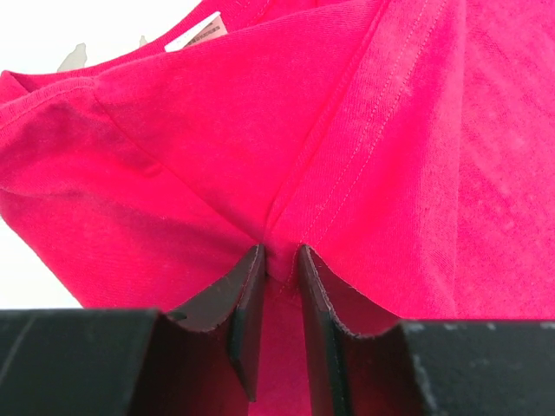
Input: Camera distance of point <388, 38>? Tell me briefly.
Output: Roughly 0.147 metres from the viewpoint.
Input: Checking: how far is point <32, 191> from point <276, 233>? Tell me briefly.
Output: Straight line: 0.097 metres.
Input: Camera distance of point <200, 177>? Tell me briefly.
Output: 0.147 metres or so.
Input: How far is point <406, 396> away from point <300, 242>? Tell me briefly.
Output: ~0.110 metres
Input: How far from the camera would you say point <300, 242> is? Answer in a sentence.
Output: It's roughly 0.146 metres from the lens.
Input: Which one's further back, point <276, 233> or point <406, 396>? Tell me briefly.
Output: point <276, 233>
